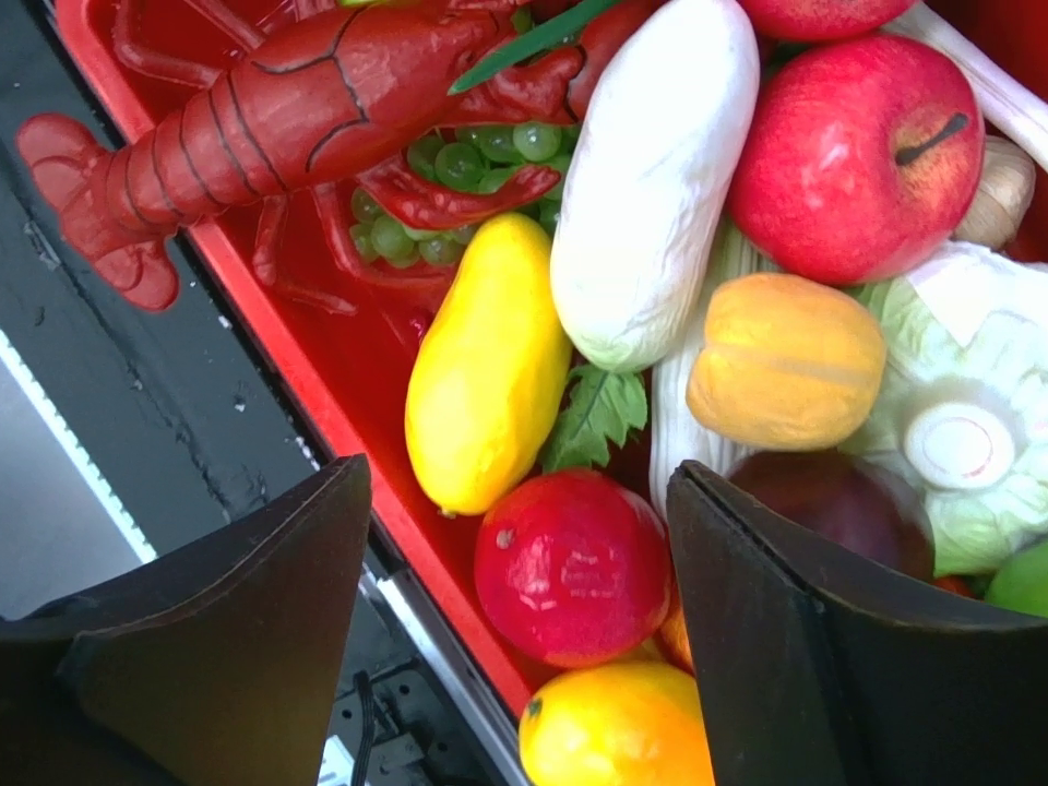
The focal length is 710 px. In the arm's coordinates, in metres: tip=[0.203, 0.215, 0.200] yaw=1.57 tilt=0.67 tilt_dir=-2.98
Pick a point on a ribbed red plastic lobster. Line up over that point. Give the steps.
Ribbed red plastic lobster: pixel (295, 121)
Where the gripper would land: (562, 361)
Error right in the picture ~ -0.082 m
Error up in the picture ~ 0.086 m
Picture right, in the arm's axes = (cos(yaw), sin(yaw)) = (cos(1.57), sin(1.57)) = (0.001, 1.000)
Picture up, in the arm's axes = (-sin(yaw), cos(yaw)) = (-1.000, 0.001)
Move = error right * picture right + error up * picture up = -0.082 * (0.001, 1.000) + 0.086 * (-1.000, 0.001) = (-0.086, -0.082) m
Goal = tip + move = (0.203, 0.215) + (-0.086, -0.082) = (0.117, 0.133) m
Distance to move = sqrt((-0.086)**2 + (-0.082)**2) = 0.119 m
Lined up to begin with (within 0.02 m)? 0.119 >= 0.02, so no
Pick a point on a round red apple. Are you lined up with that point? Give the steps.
Round red apple: pixel (572, 563)
Where the gripper would land: (562, 361)
Error right in the picture ~ 0.007 m
Error up in the picture ~ -0.065 m
Picture right, in the arm's axes = (cos(yaw), sin(yaw)) = (cos(1.57), sin(1.57)) = (0.001, 1.000)
Picture up, in the arm's axes = (-sin(yaw), cos(yaw)) = (-1.000, 0.001)
Move = error right * picture right + error up * picture up = 0.007 * (0.001, 1.000) + (-0.065) * (-1.000, 0.001) = (0.065, 0.007) m
Goal = tip + move = (0.203, 0.215) + (0.065, 0.007) = (0.268, 0.222) m
Distance to move = sqrt(0.065**2 + 0.007**2) = 0.065 m
Lined up (within 0.02 m)? 0.065 >= 0.02, so no
